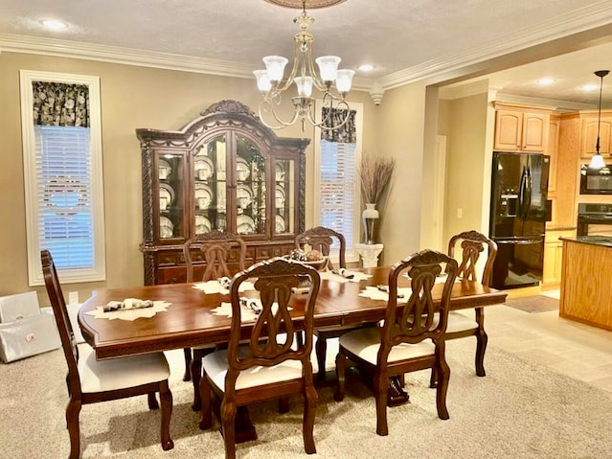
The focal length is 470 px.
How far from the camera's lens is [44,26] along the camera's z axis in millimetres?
3666

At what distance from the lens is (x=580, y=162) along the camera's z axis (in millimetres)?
6274

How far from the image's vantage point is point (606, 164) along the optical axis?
20.8 ft

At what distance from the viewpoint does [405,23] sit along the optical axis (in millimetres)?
3513

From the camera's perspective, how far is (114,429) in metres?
2.65

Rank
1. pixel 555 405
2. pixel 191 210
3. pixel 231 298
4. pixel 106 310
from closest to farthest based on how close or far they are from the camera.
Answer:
pixel 231 298, pixel 106 310, pixel 555 405, pixel 191 210

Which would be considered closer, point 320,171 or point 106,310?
point 106,310

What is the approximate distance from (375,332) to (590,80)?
4542 millimetres

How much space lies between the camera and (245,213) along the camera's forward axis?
4.71 meters

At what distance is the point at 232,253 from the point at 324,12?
92.4 inches

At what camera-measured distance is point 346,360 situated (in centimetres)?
297

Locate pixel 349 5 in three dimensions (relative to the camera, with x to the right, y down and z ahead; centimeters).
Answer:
(29, -151, 316)

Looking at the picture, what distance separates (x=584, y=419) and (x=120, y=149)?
4244mm

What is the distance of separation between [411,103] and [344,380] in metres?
3.25

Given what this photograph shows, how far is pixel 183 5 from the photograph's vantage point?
126 inches

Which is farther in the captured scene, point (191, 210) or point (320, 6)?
point (191, 210)

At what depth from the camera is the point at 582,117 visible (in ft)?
20.2

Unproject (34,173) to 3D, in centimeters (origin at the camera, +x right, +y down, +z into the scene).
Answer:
(-240, -49, 414)

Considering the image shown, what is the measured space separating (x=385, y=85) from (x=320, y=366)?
11.3ft

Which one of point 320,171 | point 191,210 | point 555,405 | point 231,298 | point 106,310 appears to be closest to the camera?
point 231,298

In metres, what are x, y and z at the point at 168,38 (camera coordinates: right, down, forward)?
(-1.17, -1.61, 3.96)

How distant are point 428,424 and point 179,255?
8.69ft

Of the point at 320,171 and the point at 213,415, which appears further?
the point at 320,171
